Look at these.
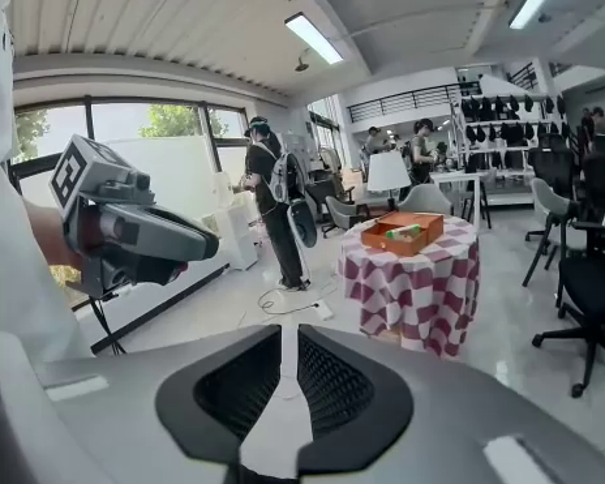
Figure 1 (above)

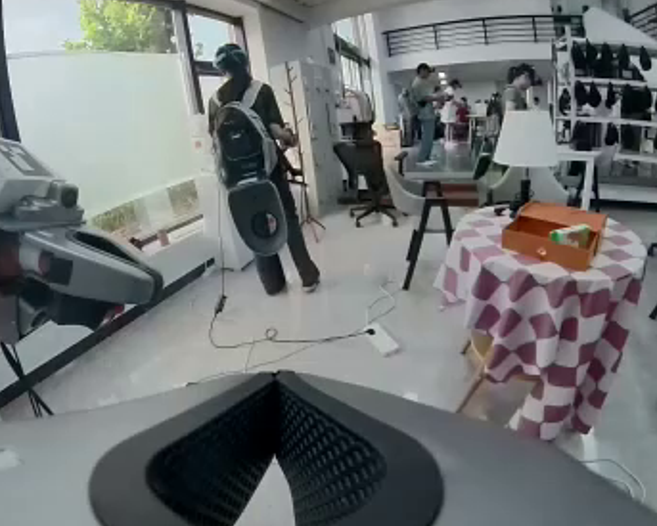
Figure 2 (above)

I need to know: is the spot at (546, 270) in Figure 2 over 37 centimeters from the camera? yes
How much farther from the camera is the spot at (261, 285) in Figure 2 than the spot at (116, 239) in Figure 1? 201.8 centimeters
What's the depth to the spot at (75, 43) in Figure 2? 126.0 centimeters
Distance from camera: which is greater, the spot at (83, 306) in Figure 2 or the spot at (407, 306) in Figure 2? the spot at (407, 306) in Figure 2
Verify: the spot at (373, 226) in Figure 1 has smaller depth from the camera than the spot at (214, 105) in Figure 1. yes
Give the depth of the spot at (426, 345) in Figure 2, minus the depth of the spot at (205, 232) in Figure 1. 128.6 centimeters
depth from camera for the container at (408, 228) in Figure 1 68.5 centimeters
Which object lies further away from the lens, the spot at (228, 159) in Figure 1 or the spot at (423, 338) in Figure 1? the spot at (228, 159) in Figure 1
